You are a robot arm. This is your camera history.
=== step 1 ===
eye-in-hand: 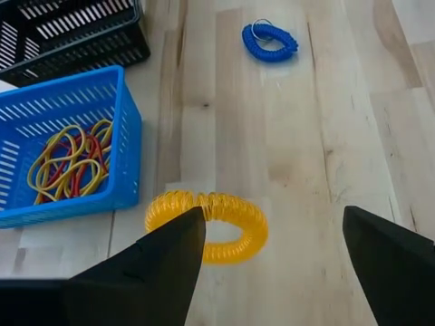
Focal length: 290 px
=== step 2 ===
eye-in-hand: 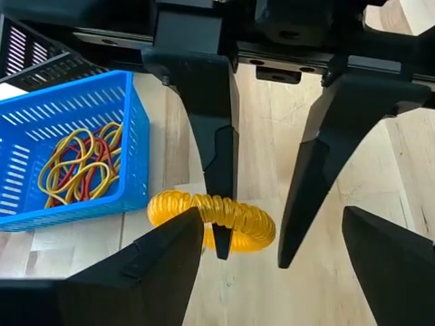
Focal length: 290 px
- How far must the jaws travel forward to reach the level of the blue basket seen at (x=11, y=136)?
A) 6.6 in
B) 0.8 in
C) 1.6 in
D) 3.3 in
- A
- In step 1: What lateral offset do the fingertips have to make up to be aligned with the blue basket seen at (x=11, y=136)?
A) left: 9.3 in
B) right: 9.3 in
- A
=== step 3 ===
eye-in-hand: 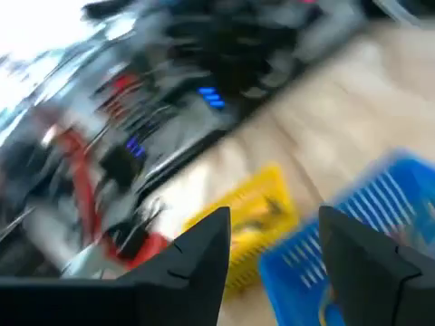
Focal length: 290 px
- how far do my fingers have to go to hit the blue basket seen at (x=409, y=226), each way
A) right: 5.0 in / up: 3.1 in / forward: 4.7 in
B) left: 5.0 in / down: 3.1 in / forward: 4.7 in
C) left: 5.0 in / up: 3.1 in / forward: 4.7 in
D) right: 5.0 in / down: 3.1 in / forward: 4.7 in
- D
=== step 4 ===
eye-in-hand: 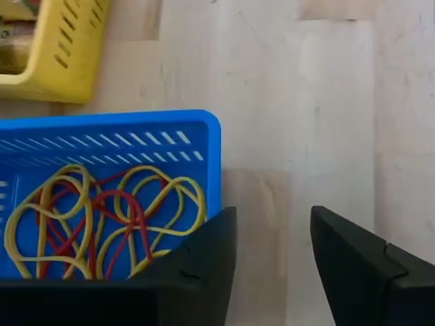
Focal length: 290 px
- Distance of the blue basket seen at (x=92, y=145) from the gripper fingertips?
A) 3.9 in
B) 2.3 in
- A
